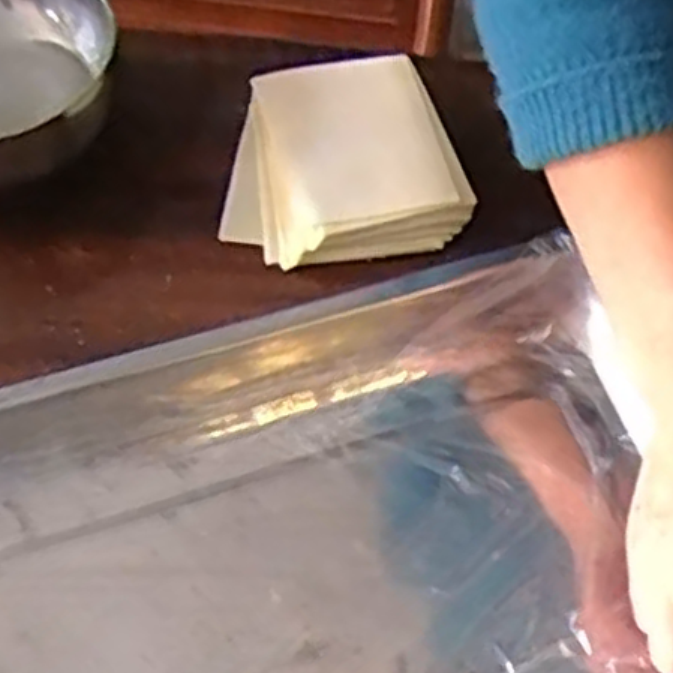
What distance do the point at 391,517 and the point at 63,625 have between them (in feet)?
0.482

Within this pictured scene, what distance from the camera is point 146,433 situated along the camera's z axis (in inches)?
17.01

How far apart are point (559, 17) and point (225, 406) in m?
0.211

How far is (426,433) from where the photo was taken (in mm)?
450

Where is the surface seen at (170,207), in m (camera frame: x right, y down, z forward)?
(-0.090, -0.069, 0.530)

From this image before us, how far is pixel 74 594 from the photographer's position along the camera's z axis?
407mm

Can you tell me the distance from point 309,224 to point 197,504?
152 mm

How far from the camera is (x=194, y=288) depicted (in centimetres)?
49.8

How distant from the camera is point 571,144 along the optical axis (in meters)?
0.369

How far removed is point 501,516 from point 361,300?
0.115 metres

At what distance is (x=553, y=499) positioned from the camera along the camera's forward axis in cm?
43.5

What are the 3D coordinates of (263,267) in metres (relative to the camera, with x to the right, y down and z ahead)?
(-0.038, -0.035, 0.507)

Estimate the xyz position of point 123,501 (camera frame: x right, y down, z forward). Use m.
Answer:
(-0.095, 0.074, 0.430)

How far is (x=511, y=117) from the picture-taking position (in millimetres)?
390

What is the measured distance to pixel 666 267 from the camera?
0.359 m

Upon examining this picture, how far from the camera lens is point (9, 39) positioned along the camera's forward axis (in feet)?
1.796

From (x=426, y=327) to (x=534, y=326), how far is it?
0.179 feet

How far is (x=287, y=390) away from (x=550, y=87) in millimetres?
172
